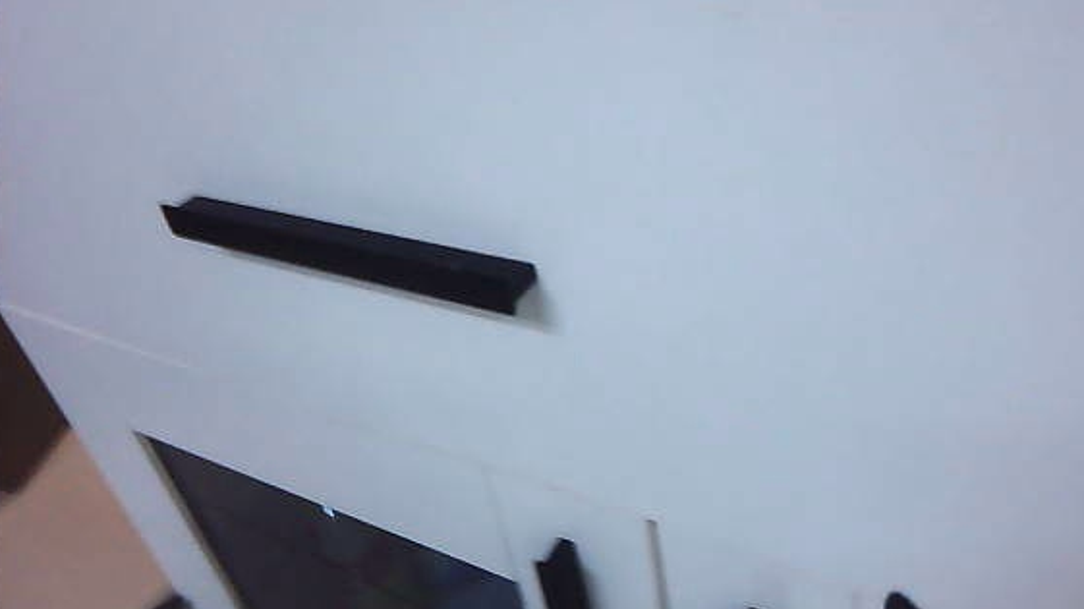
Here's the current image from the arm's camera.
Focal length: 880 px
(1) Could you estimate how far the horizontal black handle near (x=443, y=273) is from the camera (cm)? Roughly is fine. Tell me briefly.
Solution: The distance from the camera to the horizontal black handle near (x=443, y=273) is 26 cm.
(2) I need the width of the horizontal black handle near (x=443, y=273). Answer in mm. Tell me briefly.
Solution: Side to side, the width of the horizontal black handle near (x=443, y=273) is about 15 mm.
